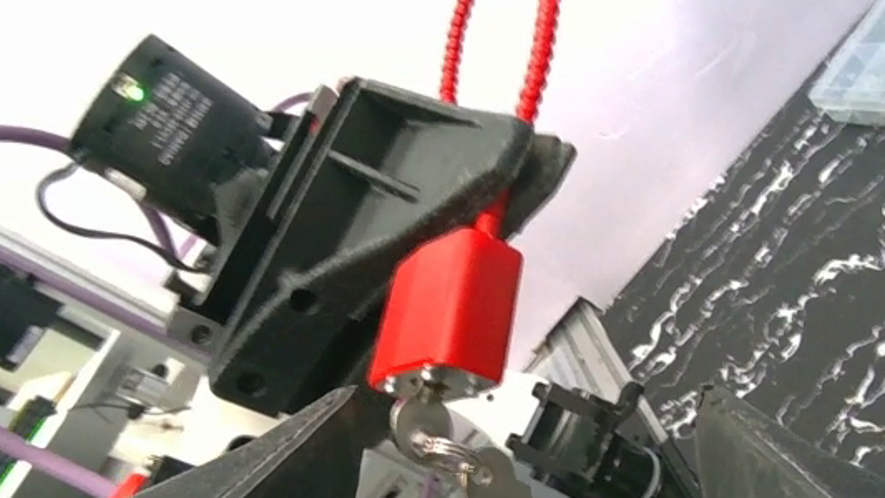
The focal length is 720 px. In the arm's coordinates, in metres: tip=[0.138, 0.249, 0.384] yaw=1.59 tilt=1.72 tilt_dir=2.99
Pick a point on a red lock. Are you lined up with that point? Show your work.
Red lock: pixel (445, 329)
Where the gripper would land, going straight down: (499, 392)
Offset right in the picture ≈ 0.005 m (as if seen from straight overhead; perspective puts the point's pixel left of the landing spot)
Offset up in the picture ≈ 0.001 m
Picture right, in the arm's axes = (cos(yaw), sin(yaw)) = (cos(1.59), sin(1.59)) = (-0.019, 1.000)
Picture up, in the arm's axes = (-sin(yaw), cos(yaw)) = (-1.000, -0.019)
Move = offset right × picture right + offset up × picture up = 0.005 × (-0.019, 1.000) + 0.001 × (-1.000, -0.019) = (-0.001, 0.005) m
Goal = tip + move = (0.138, 0.249) + (-0.001, 0.005) = (0.137, 0.254) m
Distance to move = √((-0.001)² + 0.005²) = 0.005 m
Lined up (within 0.02 m)? 0.005 < 0.02, so yes
